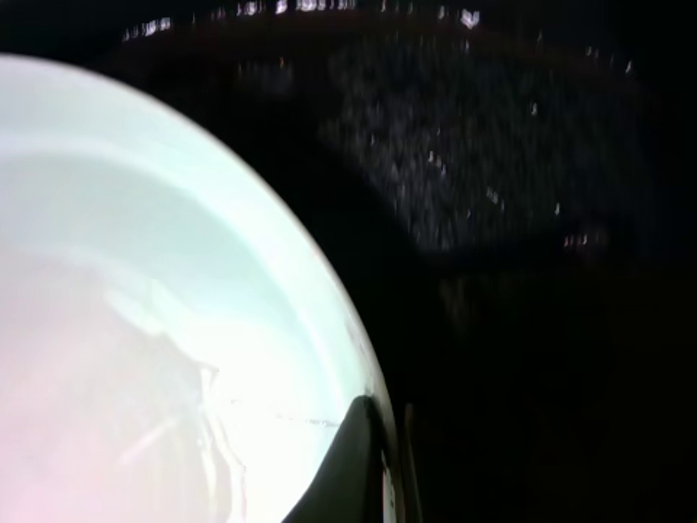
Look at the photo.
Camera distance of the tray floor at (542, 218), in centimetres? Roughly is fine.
It's roughly 9 centimetres from the lens.
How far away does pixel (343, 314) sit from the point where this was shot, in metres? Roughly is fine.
Somewhere near 0.10 metres.
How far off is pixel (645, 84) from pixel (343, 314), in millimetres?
Close to 74 millimetres.
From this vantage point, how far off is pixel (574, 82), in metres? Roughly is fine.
Close to 0.09 metres.
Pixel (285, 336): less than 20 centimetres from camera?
Yes
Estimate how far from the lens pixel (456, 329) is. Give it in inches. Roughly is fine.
The depth is 4 inches.
